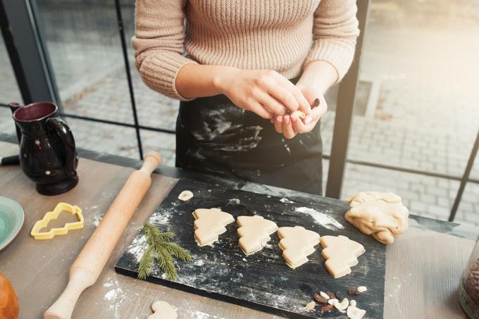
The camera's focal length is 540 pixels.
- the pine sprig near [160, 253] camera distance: 38.7 in.
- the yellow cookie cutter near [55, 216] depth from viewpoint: 42.8 in.
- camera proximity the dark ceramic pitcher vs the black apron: The dark ceramic pitcher.
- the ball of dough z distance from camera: 39.6 in.
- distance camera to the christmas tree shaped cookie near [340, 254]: 38.2 in.
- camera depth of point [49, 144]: 42.9 in.
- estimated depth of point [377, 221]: 39.3 in.
